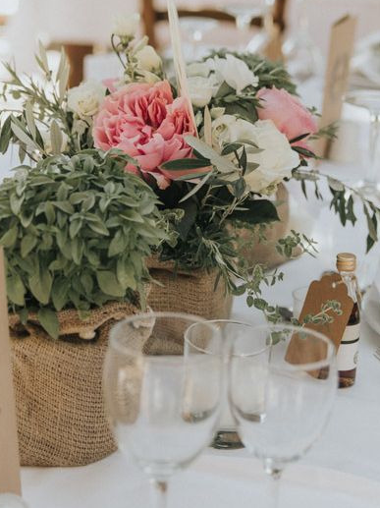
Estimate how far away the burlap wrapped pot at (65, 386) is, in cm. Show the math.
Edges: (72, 310), (72, 467)
True size ≈ 12.7 cm
Size in pixels = 467 − 310 = 157 px
Focal length ≈ 870 px
Distance = focal length × true size / size in pixels = 870 × 12.7 / 157 = 70.4 cm
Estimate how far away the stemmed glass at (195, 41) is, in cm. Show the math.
Edges: (195, 17), (195, 59)
True size ≈ 9.7 cm
Size in pixels = 59 − 17 = 42 px
Distance = focal length × true size / size in pixels = 870 × 9.7 / 42 = 200.9 cm
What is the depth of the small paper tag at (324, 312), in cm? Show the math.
Edges: (335, 271), (304, 365)
True size ≈ 9.3 cm
Size in pixels = √((335 − 304)² + (365 − 271)²) = 99 px
Distance = focal length × true size / size in pixels = 870 × 9.3 / 99 = 81.7 cm
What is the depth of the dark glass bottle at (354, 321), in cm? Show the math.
Edges: (347, 252), (350, 387)
True size ≈ 13.0 cm
Size in pixels = √((350 − 347)² + (387 − 252)²) = 135 px
Distance = focal length × true size / size in pixels = 870 × 13.0 / 135 = 83.8 cm
